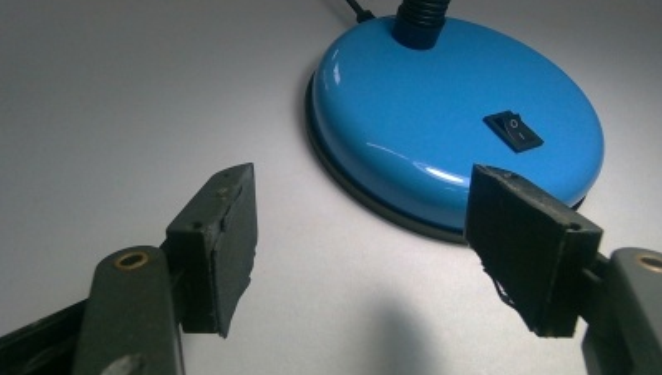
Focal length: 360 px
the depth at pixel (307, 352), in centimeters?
11.2 cm.
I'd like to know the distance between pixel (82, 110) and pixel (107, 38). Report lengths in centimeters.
It comes to 5.9 cm.
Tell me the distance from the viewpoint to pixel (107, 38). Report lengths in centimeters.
About 19.6 cm.
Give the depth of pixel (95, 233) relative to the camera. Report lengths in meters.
0.127 m or so.
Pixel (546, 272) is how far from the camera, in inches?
Pixel (546, 272) sits about 2.7 in away.
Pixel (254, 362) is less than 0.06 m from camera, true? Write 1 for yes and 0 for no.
0
